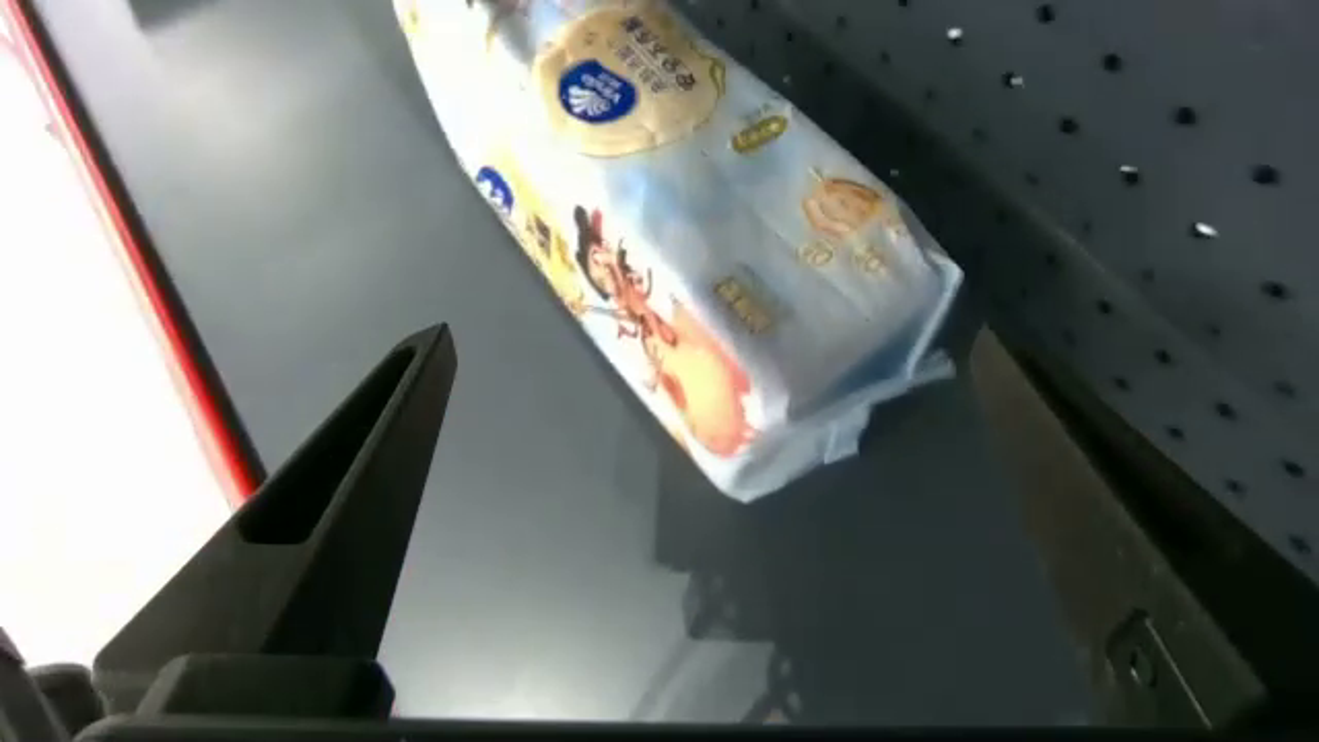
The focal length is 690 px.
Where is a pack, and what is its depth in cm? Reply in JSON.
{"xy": [681, 246], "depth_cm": 18.2}
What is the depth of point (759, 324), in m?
0.173
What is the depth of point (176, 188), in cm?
33.0
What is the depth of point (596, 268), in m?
0.209
